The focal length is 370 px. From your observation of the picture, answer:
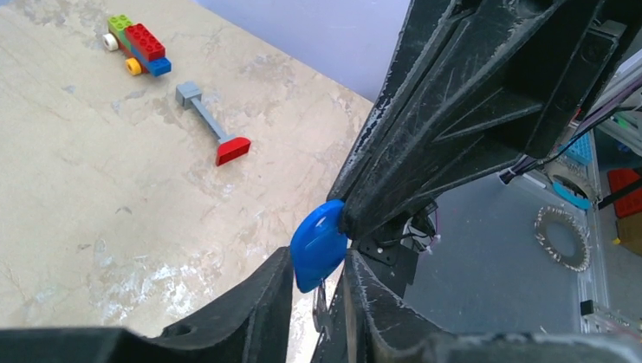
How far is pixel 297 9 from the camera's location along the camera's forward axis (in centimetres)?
77.2

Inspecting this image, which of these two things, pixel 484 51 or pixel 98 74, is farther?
pixel 98 74

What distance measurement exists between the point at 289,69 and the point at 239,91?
0.14m

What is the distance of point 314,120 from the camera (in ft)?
2.49

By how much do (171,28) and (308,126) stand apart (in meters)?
0.33

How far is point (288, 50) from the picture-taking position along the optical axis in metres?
0.85

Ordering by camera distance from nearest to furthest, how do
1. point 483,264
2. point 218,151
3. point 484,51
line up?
point 484,51 < point 218,151 < point 483,264

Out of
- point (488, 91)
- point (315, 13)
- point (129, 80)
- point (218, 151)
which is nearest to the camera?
point (488, 91)

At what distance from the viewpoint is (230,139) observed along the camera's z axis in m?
0.65

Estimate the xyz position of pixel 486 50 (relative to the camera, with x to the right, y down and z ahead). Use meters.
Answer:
(0.043, -0.034, 0.096)

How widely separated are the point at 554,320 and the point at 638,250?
2.15 metres

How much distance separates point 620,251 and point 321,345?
2487 millimetres

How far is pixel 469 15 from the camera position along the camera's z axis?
10.1cm

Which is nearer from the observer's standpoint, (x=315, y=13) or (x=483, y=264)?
(x=483, y=264)

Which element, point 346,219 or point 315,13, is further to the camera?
point 315,13

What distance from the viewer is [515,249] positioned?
0.76 m

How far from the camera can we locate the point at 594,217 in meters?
0.91

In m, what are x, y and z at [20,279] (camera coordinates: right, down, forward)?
(-0.366, 0.119, 0.462)

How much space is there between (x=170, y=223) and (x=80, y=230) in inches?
4.43

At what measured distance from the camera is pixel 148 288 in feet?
1.65

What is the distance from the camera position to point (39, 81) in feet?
1.98

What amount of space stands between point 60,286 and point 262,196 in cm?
29.8

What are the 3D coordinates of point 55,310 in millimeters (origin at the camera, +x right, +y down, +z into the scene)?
(-322, 157, 457)
